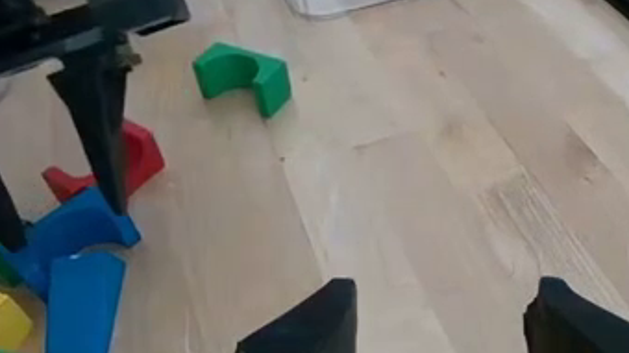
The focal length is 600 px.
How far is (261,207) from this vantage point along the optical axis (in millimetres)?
367

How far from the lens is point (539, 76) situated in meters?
0.420

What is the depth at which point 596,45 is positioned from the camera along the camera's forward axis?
438 millimetres

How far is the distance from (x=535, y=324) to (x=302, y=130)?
32.2cm

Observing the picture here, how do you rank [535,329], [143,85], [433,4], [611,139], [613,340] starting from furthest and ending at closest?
[433,4] → [143,85] → [611,139] → [535,329] → [613,340]

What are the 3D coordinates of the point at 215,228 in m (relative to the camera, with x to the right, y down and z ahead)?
(-0.056, 0.031, 0.360)

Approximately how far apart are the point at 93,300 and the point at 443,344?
0.583ft

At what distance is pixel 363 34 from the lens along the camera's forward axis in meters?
0.483

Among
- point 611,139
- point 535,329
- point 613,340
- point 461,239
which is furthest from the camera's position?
point 611,139

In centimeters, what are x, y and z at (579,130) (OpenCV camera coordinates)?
(17.5, -3.1, 37.7)

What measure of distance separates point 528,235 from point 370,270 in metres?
0.091

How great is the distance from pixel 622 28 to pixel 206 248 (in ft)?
1.166

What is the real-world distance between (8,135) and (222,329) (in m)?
0.237

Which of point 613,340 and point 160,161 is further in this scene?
point 160,161

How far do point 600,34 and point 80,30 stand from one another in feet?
1.211

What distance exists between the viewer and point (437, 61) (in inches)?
17.59

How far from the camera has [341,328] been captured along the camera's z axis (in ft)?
0.271

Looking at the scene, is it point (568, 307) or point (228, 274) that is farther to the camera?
point (228, 274)

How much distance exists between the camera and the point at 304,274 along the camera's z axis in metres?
0.329

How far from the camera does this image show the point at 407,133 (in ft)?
1.301

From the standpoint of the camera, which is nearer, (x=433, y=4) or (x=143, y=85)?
(x=143, y=85)

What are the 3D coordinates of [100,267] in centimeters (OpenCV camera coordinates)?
(-10.8, 4.7, 32.4)

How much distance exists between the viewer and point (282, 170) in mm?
386
